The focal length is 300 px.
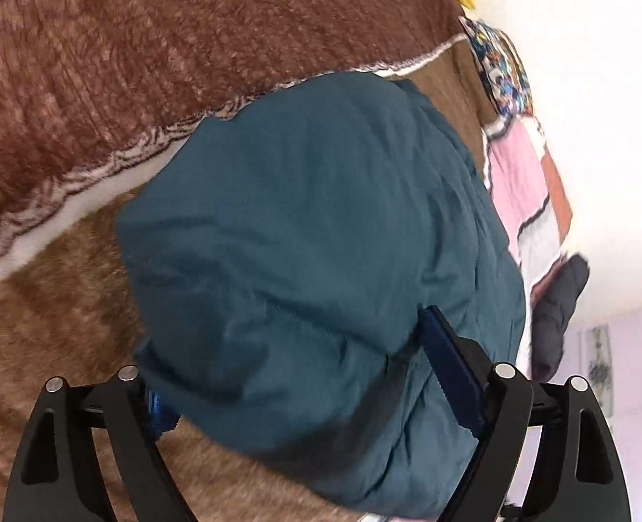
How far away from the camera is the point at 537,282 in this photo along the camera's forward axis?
106.0 cm

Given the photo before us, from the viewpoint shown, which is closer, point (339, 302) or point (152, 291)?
point (152, 291)

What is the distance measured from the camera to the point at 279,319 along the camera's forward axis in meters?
0.104

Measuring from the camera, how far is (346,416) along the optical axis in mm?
113

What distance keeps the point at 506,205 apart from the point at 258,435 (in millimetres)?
947

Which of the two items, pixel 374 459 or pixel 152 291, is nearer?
pixel 152 291

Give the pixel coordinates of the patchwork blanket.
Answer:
(81,73)

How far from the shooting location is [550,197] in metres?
0.970

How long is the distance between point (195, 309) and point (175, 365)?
2.1cm

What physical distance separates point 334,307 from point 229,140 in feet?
0.252

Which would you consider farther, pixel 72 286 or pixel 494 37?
pixel 494 37

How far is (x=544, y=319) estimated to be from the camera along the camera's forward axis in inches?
37.59

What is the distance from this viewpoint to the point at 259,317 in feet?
0.326

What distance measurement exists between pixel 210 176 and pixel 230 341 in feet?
0.189

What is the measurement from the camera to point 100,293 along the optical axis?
95 millimetres

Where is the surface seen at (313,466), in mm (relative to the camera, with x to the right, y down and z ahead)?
(-3, 90, 106)

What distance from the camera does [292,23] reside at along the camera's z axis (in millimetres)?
172

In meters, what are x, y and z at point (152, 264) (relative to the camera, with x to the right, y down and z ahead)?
(-0.056, 0.002, 0.088)
